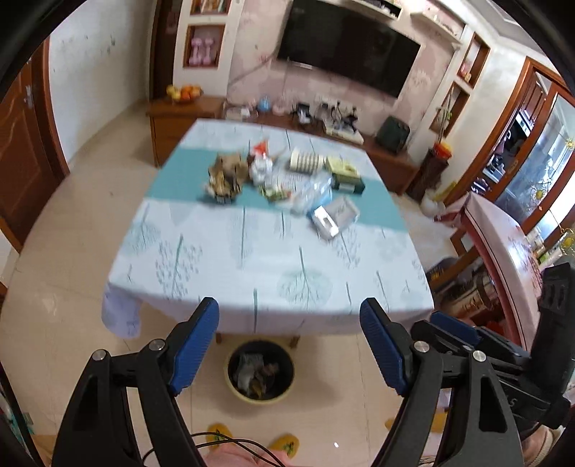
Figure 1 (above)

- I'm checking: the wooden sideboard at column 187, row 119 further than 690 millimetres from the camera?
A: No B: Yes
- B
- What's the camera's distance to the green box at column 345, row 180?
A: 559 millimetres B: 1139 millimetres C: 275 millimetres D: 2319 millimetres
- A
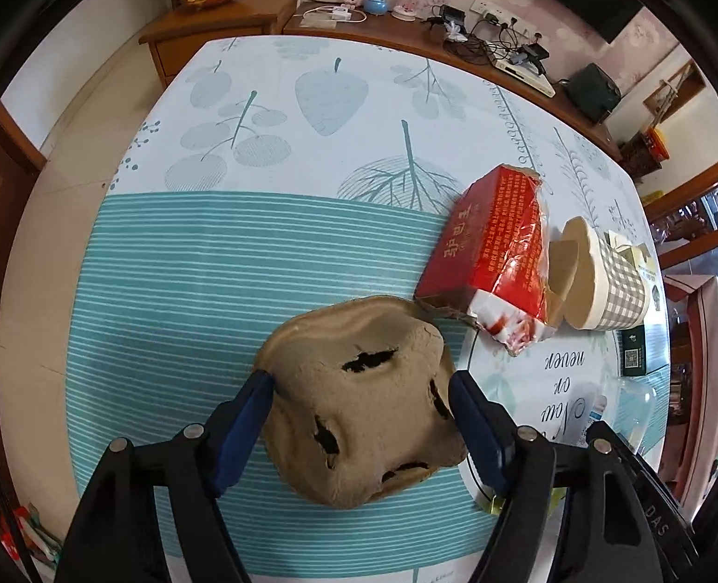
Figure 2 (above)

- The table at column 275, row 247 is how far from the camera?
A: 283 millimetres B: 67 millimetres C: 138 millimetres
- C
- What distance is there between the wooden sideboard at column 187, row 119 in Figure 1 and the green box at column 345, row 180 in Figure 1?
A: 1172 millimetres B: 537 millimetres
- A
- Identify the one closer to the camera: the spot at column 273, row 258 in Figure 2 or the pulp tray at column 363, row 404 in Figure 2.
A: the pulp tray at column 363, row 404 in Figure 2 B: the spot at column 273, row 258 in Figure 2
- A
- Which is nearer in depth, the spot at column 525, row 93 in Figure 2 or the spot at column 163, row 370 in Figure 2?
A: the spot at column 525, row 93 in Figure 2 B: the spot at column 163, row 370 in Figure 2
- B
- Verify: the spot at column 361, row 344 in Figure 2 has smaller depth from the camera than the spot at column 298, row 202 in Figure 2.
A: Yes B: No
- A
